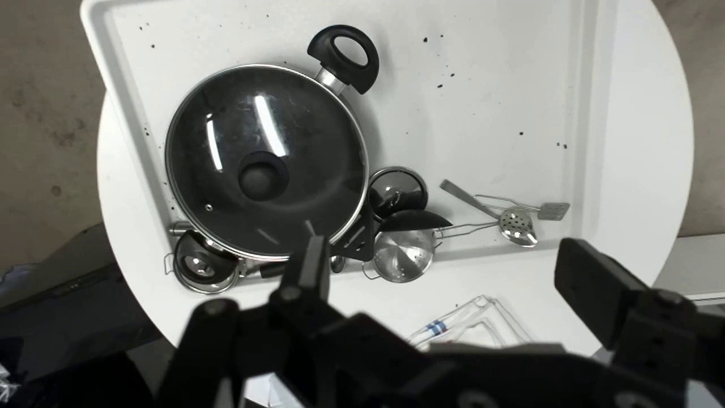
How far is the shiny little lid at (398, 187) to the slotted spoon at (516, 224)? A rough figure will do. Answer: About 18cm.
What's the distance from my viewpoint to the spatula at (553, 212)? A rough figure will do. Answer: About 62cm.
i need the depth for the surface at (139, 192)
A rough figure will do. Answer: About 64cm.
What distance is the metal bowl at (401, 256) from the camera at? A rough figure will do. Answer: About 59cm.
Which has the larger distance to the camera, the surface at (545, 334) or the slotted spoon at (516, 224)? Answer: The surface at (545, 334).
Which is farther from the spot the photo was taken from, the surface at (587, 391) or the surface at (536, 51)? Answer: The surface at (536, 51).
Distance between the surface at (53, 24) and the spatula at (553, 212) please
A rough figure will do. Answer: About 141cm.
